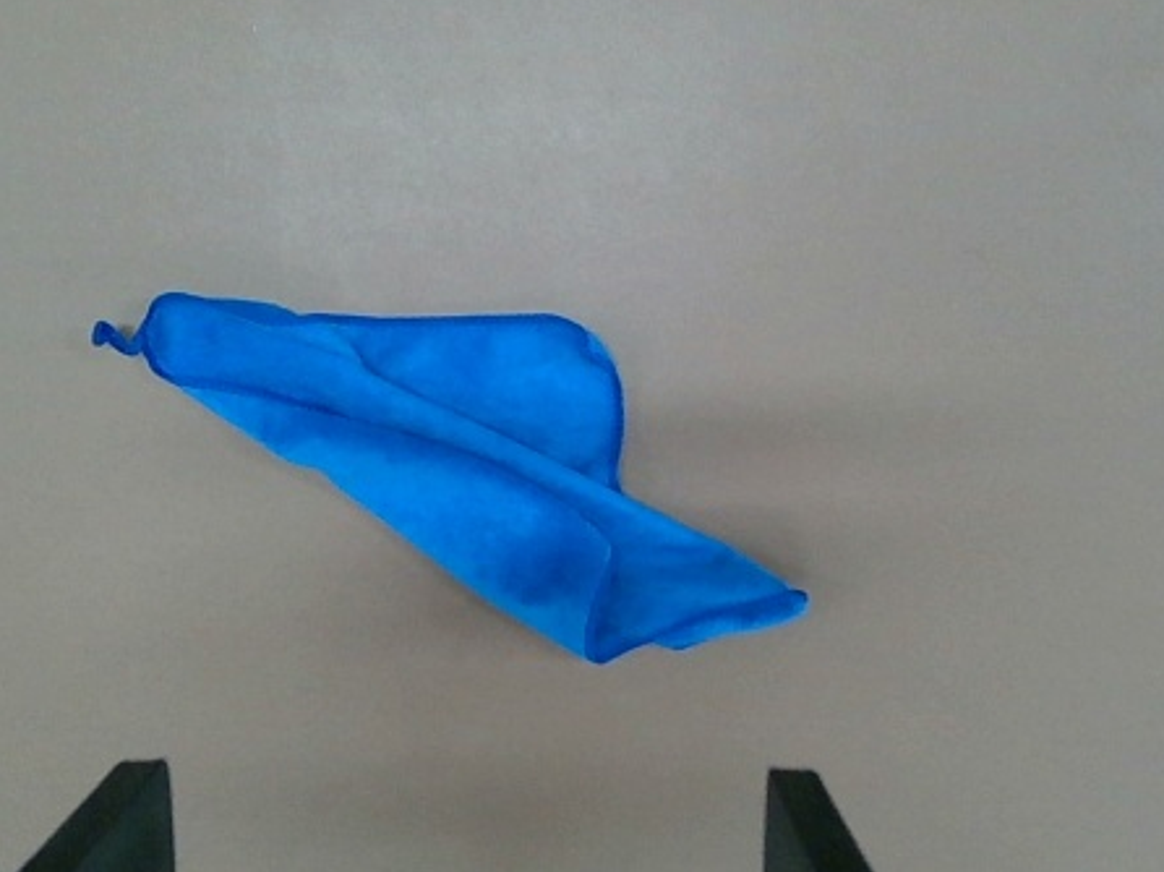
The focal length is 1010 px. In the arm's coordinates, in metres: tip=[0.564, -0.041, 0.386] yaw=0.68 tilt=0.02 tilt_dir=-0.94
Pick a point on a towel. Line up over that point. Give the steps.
Towel: at (471, 429)
Going straight down, the gripper lands at: (518, 435)
Gap right in the image ≈ -0.024 m
Gap up in the image ≈ 0.005 m
Image right, in the arm's axes = (cos(yaw), sin(yaw)) = (cos(0.68), sin(0.68)) = (0.778, 0.629)
Image up, in the arm's axes = (-sin(yaw), cos(yaw)) = (-0.629, 0.778)
Move = gap right * image right + gap up * image up = -0.024 * (0.778, 0.629) + 0.005 * (-0.629, 0.778) = (-0.022, -0.011) m
Goal = tip + move = (0.564, -0.041) + (-0.022, -0.011) = (0.542, -0.052) m
Length of the move = sqrt((-0.022)^2 + (-0.011)^2) = 0.025 m
Already lined up (within 0.02 m)? 0.025 >= 0.02, so no
